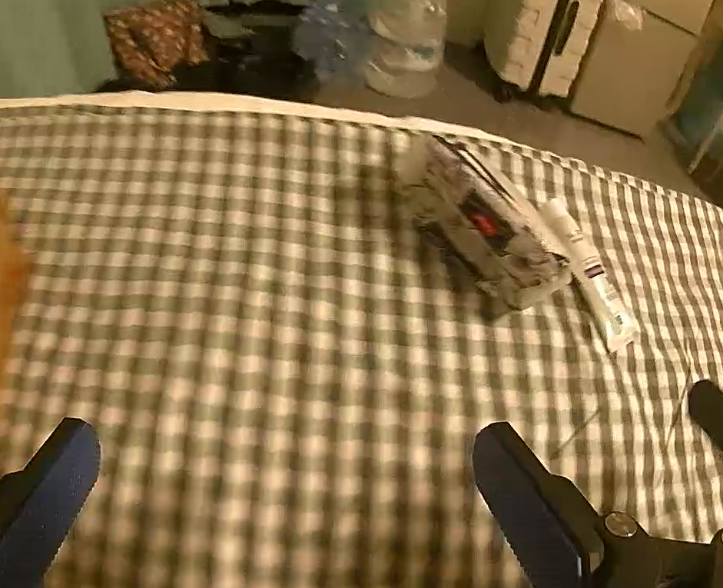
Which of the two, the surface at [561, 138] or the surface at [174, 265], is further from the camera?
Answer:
surface at [561, 138]
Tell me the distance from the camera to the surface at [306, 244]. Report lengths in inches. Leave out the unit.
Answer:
10.9
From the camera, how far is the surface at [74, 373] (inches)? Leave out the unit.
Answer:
8.4
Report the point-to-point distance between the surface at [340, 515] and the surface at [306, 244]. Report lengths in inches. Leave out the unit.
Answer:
6.0
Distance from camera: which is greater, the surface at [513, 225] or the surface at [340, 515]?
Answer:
surface at [513, 225]
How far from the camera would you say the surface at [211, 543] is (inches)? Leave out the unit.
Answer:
7.3
